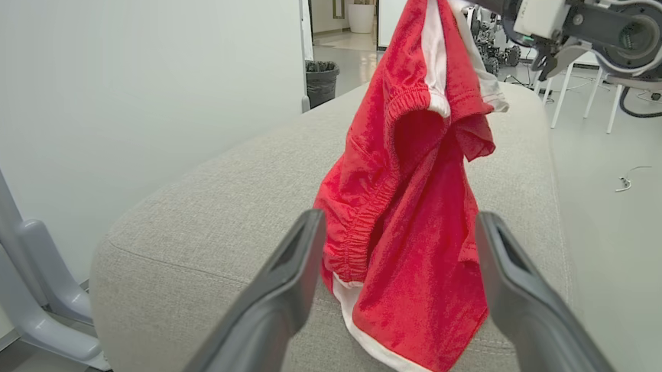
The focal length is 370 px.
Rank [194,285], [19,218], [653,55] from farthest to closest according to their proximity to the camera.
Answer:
[19,218]
[194,285]
[653,55]

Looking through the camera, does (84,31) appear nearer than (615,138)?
Yes

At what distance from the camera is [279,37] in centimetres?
125.6

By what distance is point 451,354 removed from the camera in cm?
27.6

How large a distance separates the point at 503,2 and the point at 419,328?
0.793ft

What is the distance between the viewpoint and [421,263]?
28.7 centimetres

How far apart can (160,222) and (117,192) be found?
0.447m

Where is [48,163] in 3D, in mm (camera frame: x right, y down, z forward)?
(-474, -36, 704)

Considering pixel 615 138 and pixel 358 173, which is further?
pixel 615 138

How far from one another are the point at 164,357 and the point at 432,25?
1.368ft

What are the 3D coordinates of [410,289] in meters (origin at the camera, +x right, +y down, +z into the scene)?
(0.063, 0.082, 0.287)

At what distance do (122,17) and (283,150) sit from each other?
46.5 cm

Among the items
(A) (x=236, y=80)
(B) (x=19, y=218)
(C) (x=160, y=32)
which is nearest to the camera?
(B) (x=19, y=218)

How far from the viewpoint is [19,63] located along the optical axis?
0.652 meters

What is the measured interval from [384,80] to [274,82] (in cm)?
103.2

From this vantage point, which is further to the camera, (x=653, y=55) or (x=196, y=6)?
(x=196, y=6)

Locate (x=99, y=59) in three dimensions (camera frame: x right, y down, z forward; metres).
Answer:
(-0.414, -0.226, 0.764)

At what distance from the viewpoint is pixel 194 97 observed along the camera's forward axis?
97.5cm

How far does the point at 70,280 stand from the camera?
731 mm

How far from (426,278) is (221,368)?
0.242 meters

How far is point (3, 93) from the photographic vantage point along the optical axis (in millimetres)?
635

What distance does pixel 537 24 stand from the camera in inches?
8.66

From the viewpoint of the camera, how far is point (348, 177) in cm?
30.7
